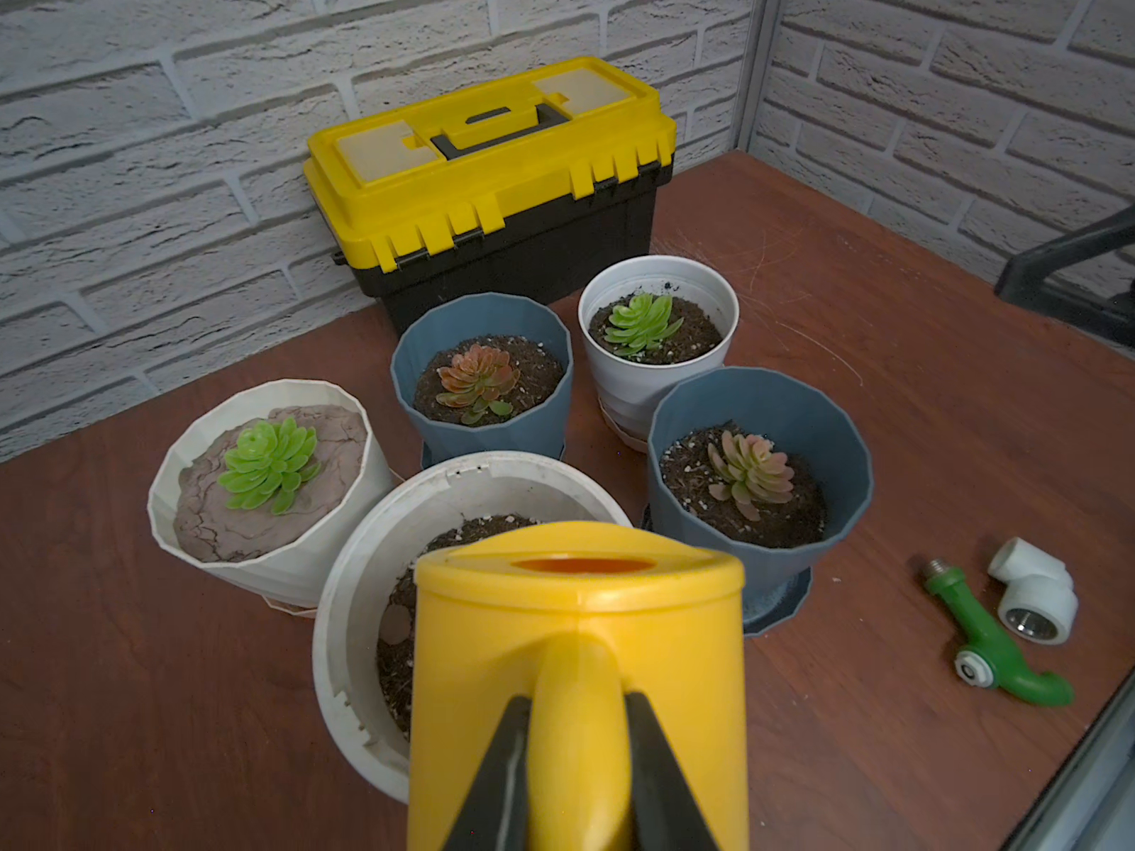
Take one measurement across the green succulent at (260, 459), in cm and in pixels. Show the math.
Actual size ≈ 4.9 cm
Edge pixels: (237, 441), (297, 489)
Size in pixels = √((297 - 237)² + (489 - 441)²) = 77 px
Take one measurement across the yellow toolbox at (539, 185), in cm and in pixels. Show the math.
Actual size ≈ 33.9 cm
Edge pixels: (338, 244), (675, 146)
Size in pixels = √((675 - 338)² + (244 - 146)²) = 351 px
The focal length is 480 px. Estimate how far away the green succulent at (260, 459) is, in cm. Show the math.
Distance from the camera = focal length · actual size / size in pixels = 480 · 4.9 / 77 = 30.5 cm
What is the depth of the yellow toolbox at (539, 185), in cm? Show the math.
Distance from the camera = focal length · actual size / size in pixels = 480 · 33.9 / 351 = 46.4 cm
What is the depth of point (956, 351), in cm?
52.4
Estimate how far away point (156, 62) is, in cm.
41.3
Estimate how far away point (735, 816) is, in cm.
9.8
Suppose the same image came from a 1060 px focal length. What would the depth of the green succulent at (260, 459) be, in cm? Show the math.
Distance from the camera = focal length · actual size / size in pixels = 1060 · 4.9 / 77 = 67.5 cm
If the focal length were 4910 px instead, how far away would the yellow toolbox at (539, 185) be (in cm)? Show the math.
Distance from the camera = focal length · actual size / size in pixels = 4910 · 33.9 / 351 = 474.2 cm
